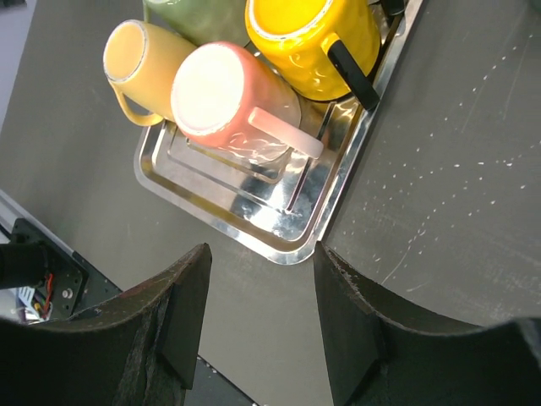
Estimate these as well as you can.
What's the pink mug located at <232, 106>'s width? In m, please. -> approx. 0.07 m
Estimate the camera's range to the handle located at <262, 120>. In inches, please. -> approx. 10 in
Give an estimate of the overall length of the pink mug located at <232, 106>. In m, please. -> approx. 0.11 m
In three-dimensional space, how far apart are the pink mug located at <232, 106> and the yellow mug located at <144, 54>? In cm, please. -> approx. 10 cm
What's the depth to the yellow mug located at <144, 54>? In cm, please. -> approx. 27 cm
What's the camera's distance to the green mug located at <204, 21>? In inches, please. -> approx. 12 in
